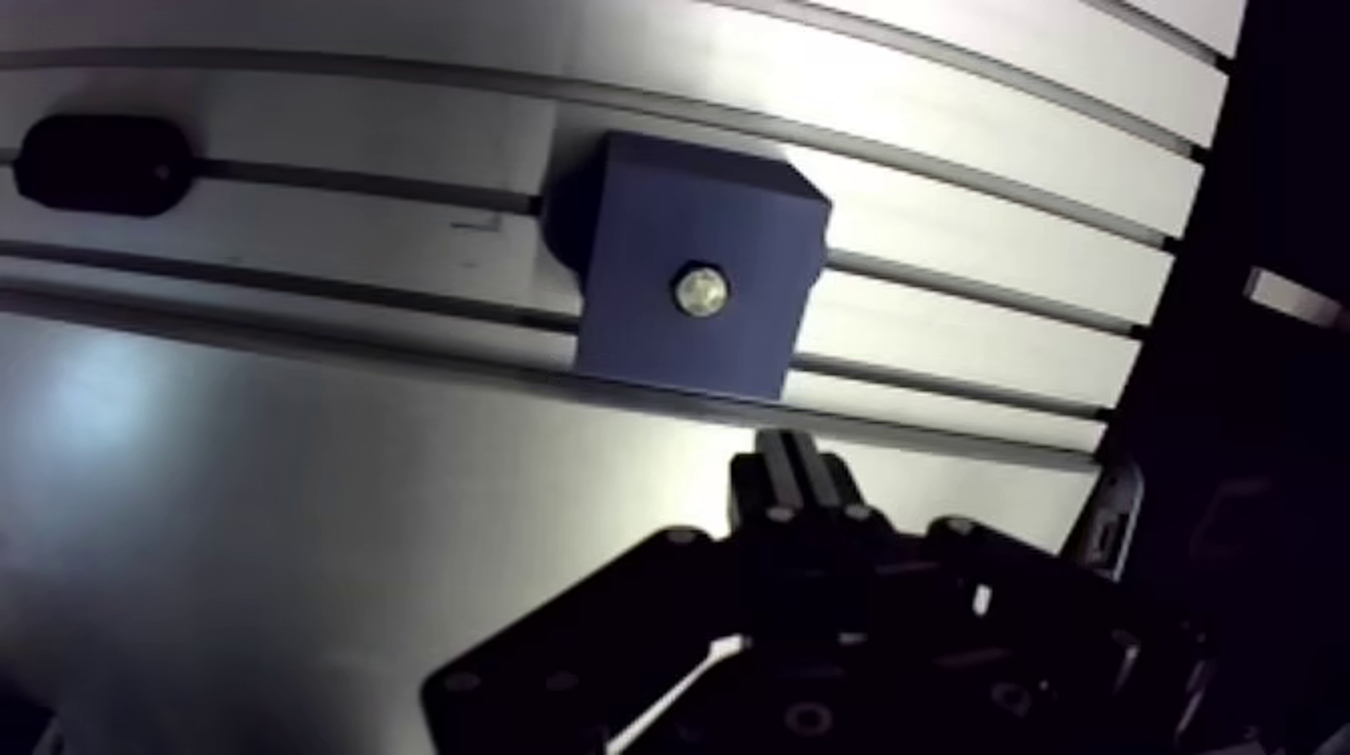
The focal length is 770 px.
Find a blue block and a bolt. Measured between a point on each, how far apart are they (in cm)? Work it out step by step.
Blue block: at (696, 205), depth ≈ 24.1 cm
Bolt: at (700, 284), depth ≈ 25.0 cm
Difference across the image ≈ 2.4 cm
Depth difference = 25.0 - 24.1 = 0.9 cm
Total distance = √(difference across the image² + depth difference²) = √(2.4² + 0.9²) = 2.6 cm
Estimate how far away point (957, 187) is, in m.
0.31
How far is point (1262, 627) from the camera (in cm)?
181.1
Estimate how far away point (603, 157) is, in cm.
29.6
